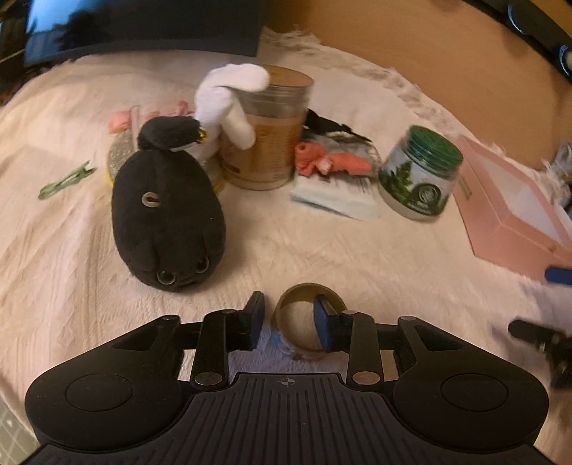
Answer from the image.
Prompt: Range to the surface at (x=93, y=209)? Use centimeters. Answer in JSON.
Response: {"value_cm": 18.3}

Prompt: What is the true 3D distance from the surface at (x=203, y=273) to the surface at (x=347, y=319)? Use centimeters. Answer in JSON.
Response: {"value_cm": 8.3}

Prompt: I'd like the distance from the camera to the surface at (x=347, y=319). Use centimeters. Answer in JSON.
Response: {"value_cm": 10.2}

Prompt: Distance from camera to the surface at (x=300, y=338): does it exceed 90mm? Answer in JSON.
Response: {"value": true}

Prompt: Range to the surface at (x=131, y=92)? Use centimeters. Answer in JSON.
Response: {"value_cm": 25.5}

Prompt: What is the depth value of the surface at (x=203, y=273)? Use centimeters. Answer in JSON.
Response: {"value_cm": 14.2}

